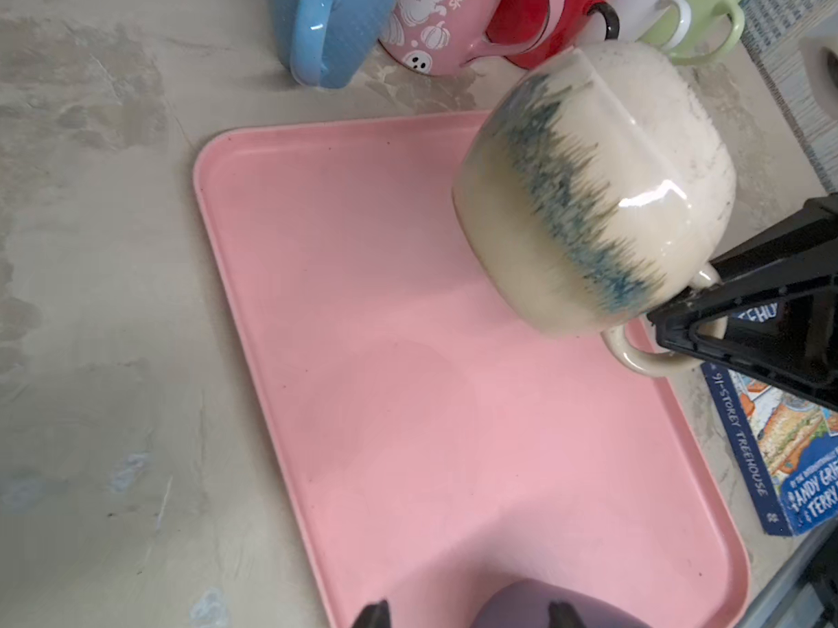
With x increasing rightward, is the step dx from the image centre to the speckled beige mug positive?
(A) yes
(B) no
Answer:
(A) yes
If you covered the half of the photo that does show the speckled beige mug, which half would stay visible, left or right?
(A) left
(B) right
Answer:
(A) left
